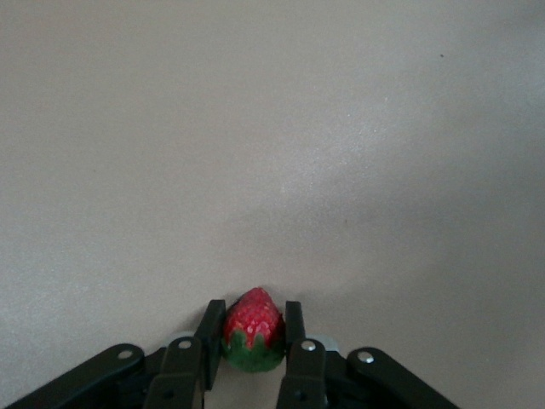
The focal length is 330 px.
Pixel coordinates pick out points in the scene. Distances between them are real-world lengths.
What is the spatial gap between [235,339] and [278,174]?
3.42 inches

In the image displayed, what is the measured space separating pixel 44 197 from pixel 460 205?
22.4 centimetres

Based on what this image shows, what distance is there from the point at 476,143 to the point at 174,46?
189mm

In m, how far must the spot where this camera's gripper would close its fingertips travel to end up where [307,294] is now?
0.033

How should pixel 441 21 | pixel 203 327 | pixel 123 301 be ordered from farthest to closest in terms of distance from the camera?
pixel 441 21 → pixel 123 301 → pixel 203 327

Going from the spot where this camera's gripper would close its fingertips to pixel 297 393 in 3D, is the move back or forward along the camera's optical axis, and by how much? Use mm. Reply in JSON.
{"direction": "back", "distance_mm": 78}

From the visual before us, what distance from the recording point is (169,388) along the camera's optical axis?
88 mm

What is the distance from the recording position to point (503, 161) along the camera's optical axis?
20.4cm

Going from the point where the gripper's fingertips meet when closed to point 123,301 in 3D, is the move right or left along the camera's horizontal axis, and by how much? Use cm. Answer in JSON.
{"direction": "left", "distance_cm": 6.2}

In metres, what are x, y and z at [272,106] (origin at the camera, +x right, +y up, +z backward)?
(-0.001, 0.057, -0.186)

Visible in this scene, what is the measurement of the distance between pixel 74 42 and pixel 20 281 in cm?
12.4

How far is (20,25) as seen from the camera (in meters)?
0.170

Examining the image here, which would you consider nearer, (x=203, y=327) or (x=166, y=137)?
(x=203, y=327)

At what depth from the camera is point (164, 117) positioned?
0.573 feet

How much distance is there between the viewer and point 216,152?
0.577ft

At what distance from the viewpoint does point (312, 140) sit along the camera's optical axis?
0.611 feet

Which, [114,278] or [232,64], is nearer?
[114,278]

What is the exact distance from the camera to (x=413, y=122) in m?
0.199

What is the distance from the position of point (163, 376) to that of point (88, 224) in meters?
0.097

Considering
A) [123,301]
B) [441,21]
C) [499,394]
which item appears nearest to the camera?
[123,301]

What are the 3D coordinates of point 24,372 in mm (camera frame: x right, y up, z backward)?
(-111, -73, -145)

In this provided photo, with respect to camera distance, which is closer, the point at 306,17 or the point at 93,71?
the point at 93,71

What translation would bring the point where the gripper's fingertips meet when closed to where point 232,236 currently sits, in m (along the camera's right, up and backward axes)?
(-0.012, 0.048, -0.006)

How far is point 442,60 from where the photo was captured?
0.210 metres

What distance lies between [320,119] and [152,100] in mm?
93

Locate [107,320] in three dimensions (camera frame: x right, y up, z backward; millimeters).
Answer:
(-79, -53, -154)

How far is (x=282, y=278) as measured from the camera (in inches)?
6.72
